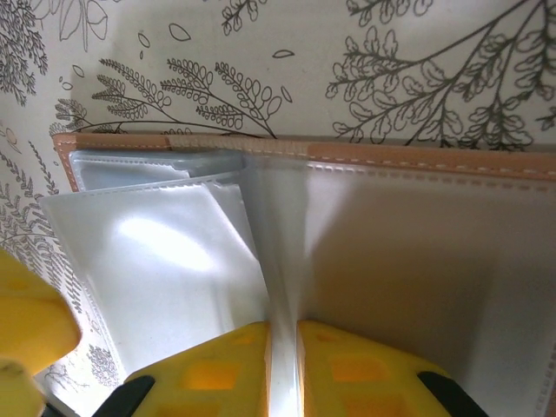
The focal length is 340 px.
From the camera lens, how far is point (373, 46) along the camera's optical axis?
0.060 meters

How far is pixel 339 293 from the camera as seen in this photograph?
85mm

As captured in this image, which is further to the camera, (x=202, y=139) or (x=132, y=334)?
(x=132, y=334)

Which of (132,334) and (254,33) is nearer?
(254,33)

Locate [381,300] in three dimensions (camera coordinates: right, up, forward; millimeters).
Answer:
(24, -21, 79)

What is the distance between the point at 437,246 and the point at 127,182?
3.60 inches

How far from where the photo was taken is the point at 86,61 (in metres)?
0.103

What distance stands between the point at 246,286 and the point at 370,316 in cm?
3.6

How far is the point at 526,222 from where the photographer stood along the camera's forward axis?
0.058 metres

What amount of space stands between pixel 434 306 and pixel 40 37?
0.142 meters

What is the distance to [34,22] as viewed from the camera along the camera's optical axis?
0.359 feet

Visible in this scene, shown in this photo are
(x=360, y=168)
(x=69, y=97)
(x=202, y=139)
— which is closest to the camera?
(x=360, y=168)

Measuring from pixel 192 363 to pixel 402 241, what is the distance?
5.0 cm

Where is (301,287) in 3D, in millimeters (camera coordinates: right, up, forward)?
(6, -21, 90)

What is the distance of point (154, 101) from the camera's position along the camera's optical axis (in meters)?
0.095

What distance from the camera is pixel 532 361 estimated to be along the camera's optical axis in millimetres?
67

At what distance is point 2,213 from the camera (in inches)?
7.73
